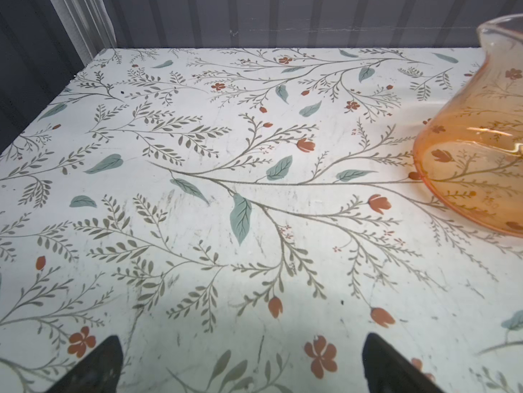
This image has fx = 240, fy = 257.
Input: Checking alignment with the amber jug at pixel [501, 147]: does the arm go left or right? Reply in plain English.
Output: Relative to my fingers, the amber jug at pixel [501, 147] is on my right.
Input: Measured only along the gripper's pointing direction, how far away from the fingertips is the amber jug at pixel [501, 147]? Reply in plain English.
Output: Only counting the approach direction, the amber jug at pixel [501, 147] is forward of the fingertip plane by 12.8 cm.
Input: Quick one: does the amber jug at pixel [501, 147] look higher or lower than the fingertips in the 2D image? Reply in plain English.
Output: The amber jug at pixel [501, 147] is higher in the 2D image.
